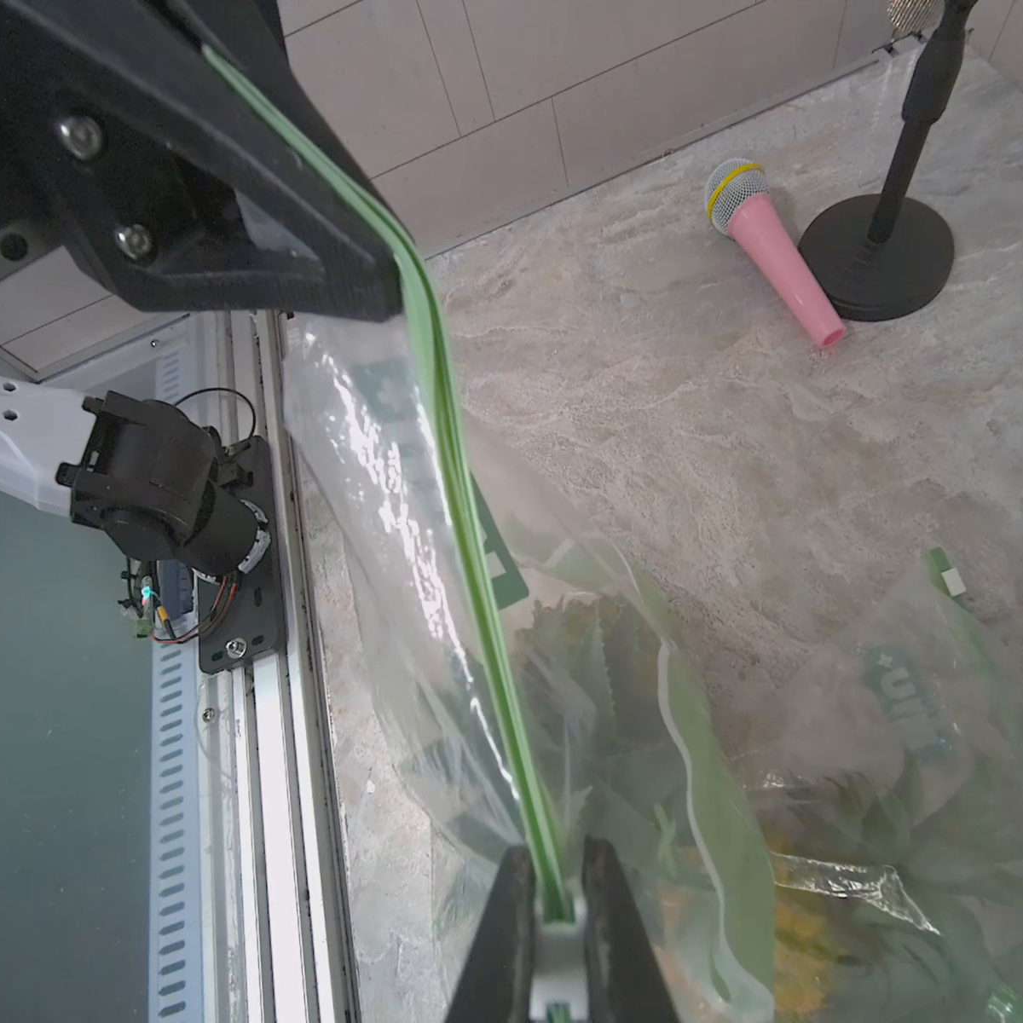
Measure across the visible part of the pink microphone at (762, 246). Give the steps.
Real size ≈ 15.7 cm
Edges: (720, 165), (807, 333)
Size in pixels = √((807 - 720)² + (333 - 165)²) = 189 px
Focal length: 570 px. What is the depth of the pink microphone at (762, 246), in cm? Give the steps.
Depth = focal length · real size / size in pixels = 570 · 15.7 / 189 = 47.3 cm
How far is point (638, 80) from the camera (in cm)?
58.7
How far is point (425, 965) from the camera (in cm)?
35.7
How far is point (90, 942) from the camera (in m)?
0.405
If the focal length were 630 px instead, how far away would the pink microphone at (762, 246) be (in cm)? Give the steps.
Depth = focal length · real size / size in pixels = 630 · 15.7 / 189 = 52.3 cm
